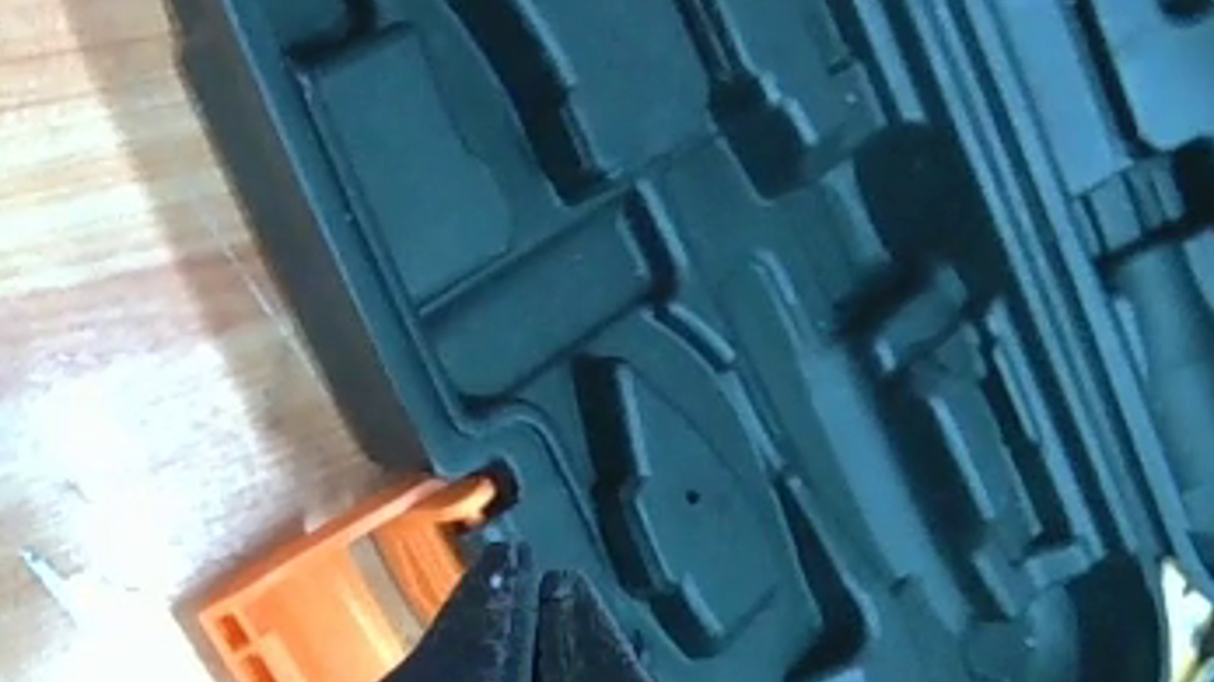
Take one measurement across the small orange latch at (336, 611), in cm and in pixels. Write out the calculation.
True span ≈ 4.9 cm
Edge pixels: (233, 680), (492, 508)
Apparent span = sqrt((492 - 233)^2 + (680 - 508)^2) = 311 px
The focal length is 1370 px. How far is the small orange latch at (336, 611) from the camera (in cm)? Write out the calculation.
Distance = focal length * true span / apparent span = 1370 * 4.9 / 311 = 21.6 cm
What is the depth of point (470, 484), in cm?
21.1
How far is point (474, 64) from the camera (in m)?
0.227
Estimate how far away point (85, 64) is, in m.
0.210
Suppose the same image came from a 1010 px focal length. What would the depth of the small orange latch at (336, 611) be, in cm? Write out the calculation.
Distance = focal length * true span / apparent span = 1010 * 4.9 / 311 = 15.9 cm
